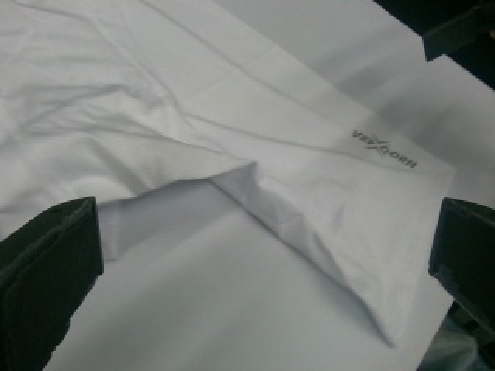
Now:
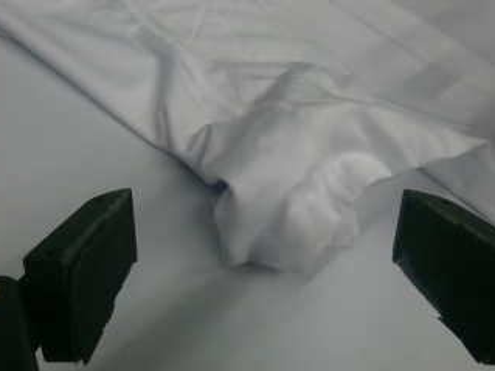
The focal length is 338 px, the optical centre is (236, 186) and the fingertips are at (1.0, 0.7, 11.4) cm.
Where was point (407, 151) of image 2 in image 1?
[142, 174]
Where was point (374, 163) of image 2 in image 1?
[113, 186]
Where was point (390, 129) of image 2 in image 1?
[121, 155]
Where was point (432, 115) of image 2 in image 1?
[249, 133]
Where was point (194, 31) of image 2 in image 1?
[13, 56]
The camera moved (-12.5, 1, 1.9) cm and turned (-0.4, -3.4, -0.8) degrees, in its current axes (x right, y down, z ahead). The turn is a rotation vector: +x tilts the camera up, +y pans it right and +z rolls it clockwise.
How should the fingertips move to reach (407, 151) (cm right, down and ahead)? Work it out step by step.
In image 1: (142, 174)
Lens distortion: small
Corrected for the turn = (142, 174) rotated by (0.4, 3.4, 0.8) degrees = (163, 171)
Disparity in x = 163 − 407 = -244 px
Pixels from centre = 163 − 236 = -73 px
Depth = (focal length × move right − pixels from centre × move ahead) / disparity = (338 × (-12.5) − (-73) × 1.9) / (-244) = (-4225 − (-138.7)) / (-244) = -4086.3 / (-244) = 16.7 cm
Right of the camera = (x − centre x) × depth / focal length = (407 − 236) × 16.7 / 338 = 8.4 cm
Down from the camera = (y − centre y) × depth / focal length = (151 − 186) × 16.7 / 338 = -1.7 cm
Offset = (right, down, depth) − fingertips = (8.4, -1.7, 16.7) − (1.0, 0.7, 11.4) = (7.4, -2.4, 5.3) cm
Would the fingertips close on that exact spot? no
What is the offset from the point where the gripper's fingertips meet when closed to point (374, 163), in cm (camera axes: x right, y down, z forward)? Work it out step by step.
In image 1: (113, 186)
Lens distortion: small
Corrected for the turn = (113, 186) rotated by (0.4, 3.4, 0.8) degrees = (135, 182)
Disparity in x = 135 − 374 = -239 px
Pixels from centre = 135 − 236 = -101 px
Depth = (focal length × move right − pixels from centre × move ahead) / disparity = (338 × (-12.5) − (-101) × 1.9) / (-239) = (-4225 − (-191.9)) / (-239) = -4033.1 / (-239) = 16.9 cm
Right of the camera = (x − centre x) × depth / focal length = (374 − 236) × 16.9 / 338 = 6.9 cm
Down from the camera = (y − centre y) × depth / focal length = (163 − 186) × 16.9 / 338 = -1.1 cm
Offset = (right, down, depth) − fingertips = (6.9, -1.1, 16.9) − (1.0, 0.7, 11.4) = (5.9, -1.8, 5.5) cm
Would the fingertips close on that exact spot? no
